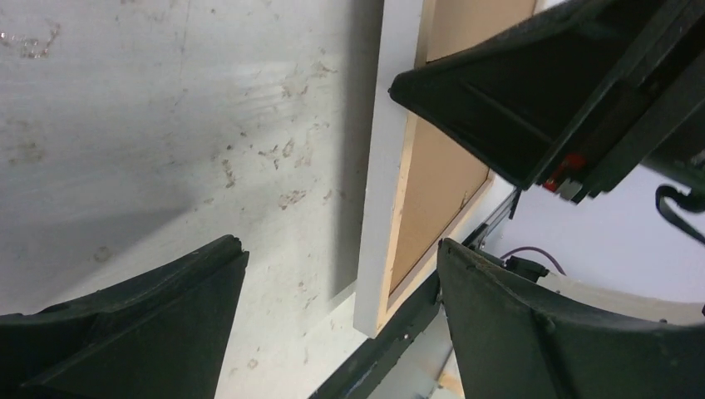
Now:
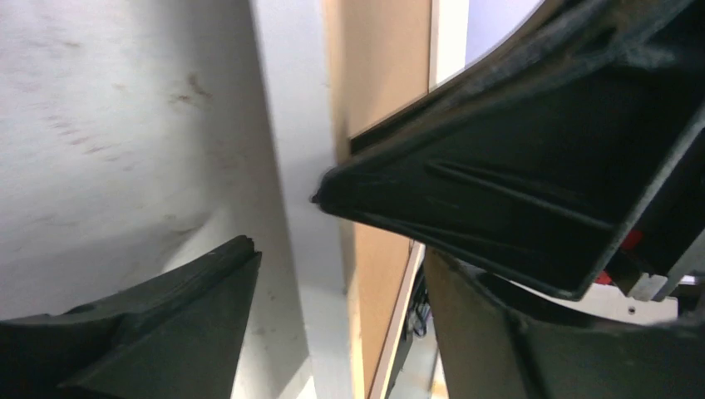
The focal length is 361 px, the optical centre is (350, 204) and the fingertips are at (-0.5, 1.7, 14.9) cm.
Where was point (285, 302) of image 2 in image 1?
[363, 174]
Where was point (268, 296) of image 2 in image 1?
[355, 170]
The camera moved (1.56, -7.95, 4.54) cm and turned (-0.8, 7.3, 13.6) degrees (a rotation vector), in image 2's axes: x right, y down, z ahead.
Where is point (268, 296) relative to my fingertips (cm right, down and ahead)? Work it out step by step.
In image 1: (355, 170)
Lens distortion: small
Corrected for the turn = (355, 170) rotated by (0.8, -7.3, -13.6) degrees = (300, 170)
Disparity in y = 170 - 296 = -126 px
Pixels from centre = 170 - 204 = -34 px
Depth = (focal length * move down - pixels from centre * move ahead) / disparity = (361 * (-7.95) - (-34) * 4.54) / (-126) = (-2869.95 - (-154.36)) / (-126) = -2715.59 / (-126) = 21.6 cm
Right of the camera = (x - centre x) * depth / focal length = (268 - 350) * 21.6 / 361 = -4.9 cm
Down from the camera = (y - centre y) * depth / focal length = (296 - 204) * 21.6 / 361 = 5.5 cm
From the fingertips = (right, down, depth) - fingertips = (-4.9, 5.5, 21.6) - (-0.5, 1.7, 14.9) = (-4.4, 3.8, 6.7) cm
Would closing now pinch that exact spot? no
